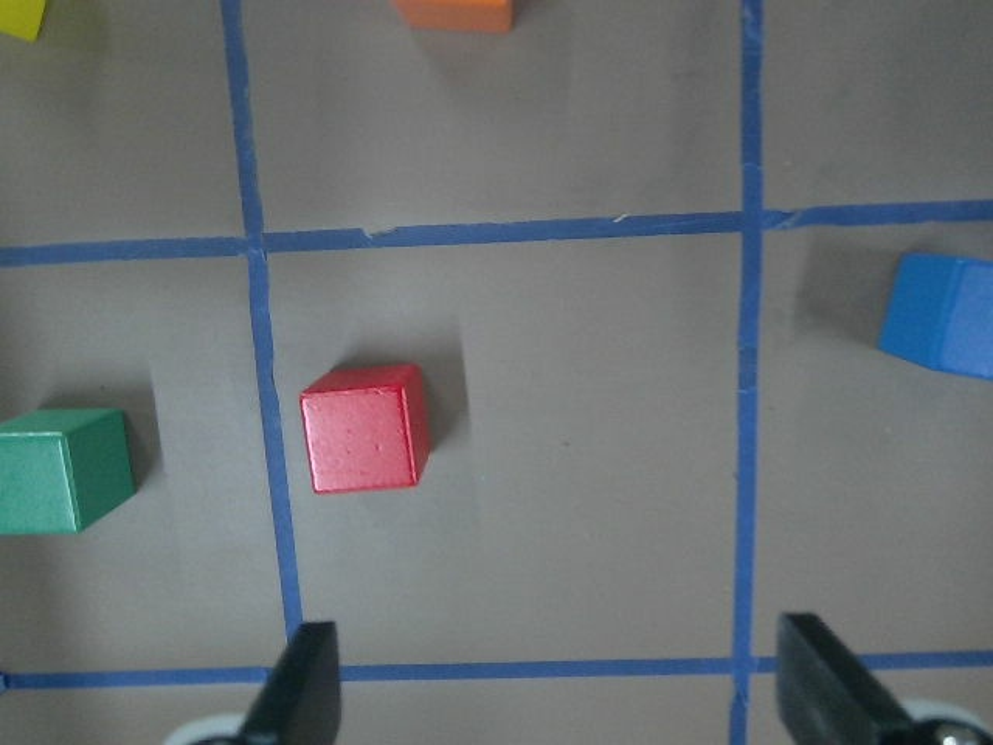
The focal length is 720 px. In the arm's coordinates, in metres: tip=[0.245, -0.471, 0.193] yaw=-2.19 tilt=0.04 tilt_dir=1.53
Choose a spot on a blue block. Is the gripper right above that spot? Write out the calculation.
Blue block: pixel (939, 317)
Where the gripper would land: (536, 428)
Error right in the image ≈ 0.175 m
Error up in the image ≈ 0.057 m
Image right, in the arm's axes = (cos(yaw), sin(yaw)) = (cos(-2.19), sin(-2.19)) = (-0.580, -0.814)
Image up, in the arm's axes = (-sin(yaw), cos(yaw)) = (0.814, -0.580)
Move = error right × image right + error up × image up = 0.175 × (-0.580, -0.814) + 0.057 × (0.814, -0.580) = (-0.055, -0.176) m
Goal = tip + move = (0.245, -0.471) + (-0.055, -0.176) = (0.190, -0.647) m
Distance to move = √((-0.055)² + (-0.176)²) = 0.184 m
Lined up (within 0.02 m)? 0.184 ≥ 0.02, so no
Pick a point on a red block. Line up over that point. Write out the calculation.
Red block: pixel (363, 415)
Where the gripper would land: (536, 428)
Error right in the image ≈ -0.079 m
Error up in the image ≈ 0.019 m
Image right, in the arm's axes = (cos(yaw), sin(yaw)) = (cos(-2.19), sin(-2.19)) = (-0.580, -0.814)
Image up, in the arm's axes = (-sin(yaw), cos(yaw)) = (0.814, -0.580)
Move = error right × image right + error up × image up = -0.079 × (-0.580, -0.814) + 0.019 × (0.814, -0.580) = (0.061, 0.053) m
Goal = tip + move = (0.245, -0.471) + (0.061, 0.053) = (0.306, -0.418) m
Distance to move = √(0.061² + 0.053²) = 0.081 m
Lined up already (within 0.02 m)? 0.081 ≥ 0.02, so no
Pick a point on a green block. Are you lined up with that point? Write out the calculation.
Green block: pixel (64, 457)
Where the gripper would land: (536, 428)
Error right in the image ≈ -0.218 m
Error up in the image ≈ 0.002 m
Image right, in the arm's axes = (cos(yaw), sin(yaw)) = (cos(-2.19), sin(-2.19)) = (-0.580, -0.814)
Image up, in the arm's axes = (-sin(yaw), cos(yaw)) = (0.814, -0.580)
Move = error right × image right + error up × image up = -0.218 × (-0.580, -0.814) + 0.002 × (0.814, -0.580) = (0.128, 0.176) m
Goal = tip + move = (0.245, -0.471) + (0.128, 0.176) = (0.373, -0.295) m
Distance to move = √(0.128² + 0.176²) = 0.218 m
Lined up (within 0.02 m)? 0.218 ≥ 0.02, so no
